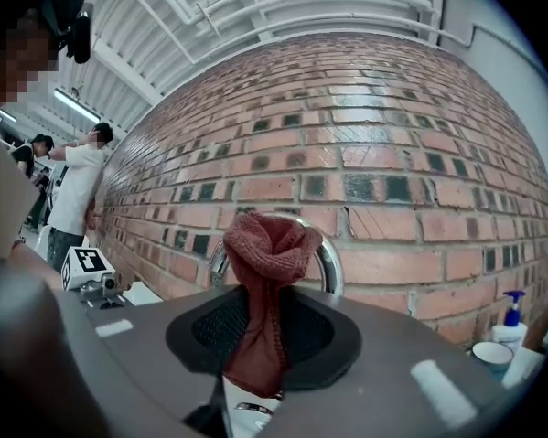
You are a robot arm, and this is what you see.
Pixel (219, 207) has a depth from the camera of 28 cm.
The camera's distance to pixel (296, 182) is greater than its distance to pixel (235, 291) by 16 cm.
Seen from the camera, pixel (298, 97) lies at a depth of 31 cm.
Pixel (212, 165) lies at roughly 33 cm from the camera.
